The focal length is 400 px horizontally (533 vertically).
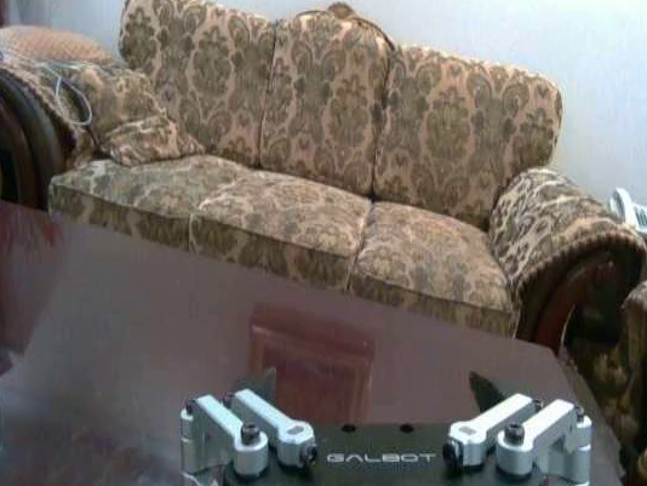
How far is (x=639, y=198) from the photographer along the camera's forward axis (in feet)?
6.268

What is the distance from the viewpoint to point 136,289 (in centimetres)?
81.3

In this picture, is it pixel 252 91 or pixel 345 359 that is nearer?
pixel 345 359

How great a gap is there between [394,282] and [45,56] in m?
1.786

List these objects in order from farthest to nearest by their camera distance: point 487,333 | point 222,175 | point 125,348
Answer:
point 222,175 → point 487,333 → point 125,348

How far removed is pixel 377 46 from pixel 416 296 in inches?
38.36

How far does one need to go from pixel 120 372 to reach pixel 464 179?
1477mm

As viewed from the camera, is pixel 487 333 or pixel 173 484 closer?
pixel 173 484

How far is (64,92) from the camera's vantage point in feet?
5.062

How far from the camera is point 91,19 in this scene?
2.314m

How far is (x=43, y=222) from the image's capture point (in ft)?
3.217

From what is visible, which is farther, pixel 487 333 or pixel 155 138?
pixel 155 138

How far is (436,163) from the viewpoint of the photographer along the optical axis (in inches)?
67.73

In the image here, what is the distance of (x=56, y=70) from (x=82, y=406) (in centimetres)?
139.2

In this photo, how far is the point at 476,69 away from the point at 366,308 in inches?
46.92

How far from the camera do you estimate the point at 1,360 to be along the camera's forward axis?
0.611 metres

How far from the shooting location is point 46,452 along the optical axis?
49.6 cm

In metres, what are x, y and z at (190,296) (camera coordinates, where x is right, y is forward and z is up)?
(-0.272, 0.826, -0.083)

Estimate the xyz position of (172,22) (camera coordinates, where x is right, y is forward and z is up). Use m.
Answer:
(-0.711, 1.913, 0.783)

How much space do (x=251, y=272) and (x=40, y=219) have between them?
52.8cm

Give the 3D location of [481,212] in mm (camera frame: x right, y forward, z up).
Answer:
(705, 1712, 101)

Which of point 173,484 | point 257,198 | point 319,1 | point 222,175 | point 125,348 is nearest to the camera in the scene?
point 173,484

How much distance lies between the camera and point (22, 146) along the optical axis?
1.486 metres
